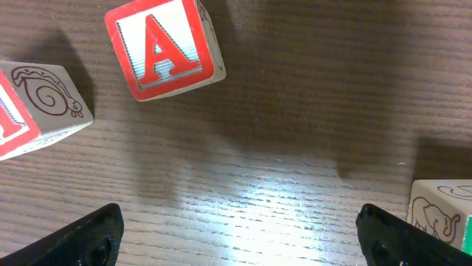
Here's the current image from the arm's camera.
Input: My fingers vs the elephant-drawing cube at (442, 215): how far apart, left to right? Give it in centimetres. Roughly is fine.
Output: That's 8 centimeters right.
Input: For alignment with the snail-drawing cube at (43, 96), what lateral step should the arm take? Give it in centimetres. Roughly is fine.
Output: Probably 8 centimeters left.
Input: how far forward must the claw go to be level with the snail-drawing cube at (43, 96)
Give it in centimetres. Roughly is fine.
Output: Approximately 2 centimeters.
Input: by how far is the snail-drawing cube at (43, 96) above or below the gripper axis in the wrist cam image
Give it in centimetres. Roughly is fine.
Output: That's 4 centimeters up, gripper frame.
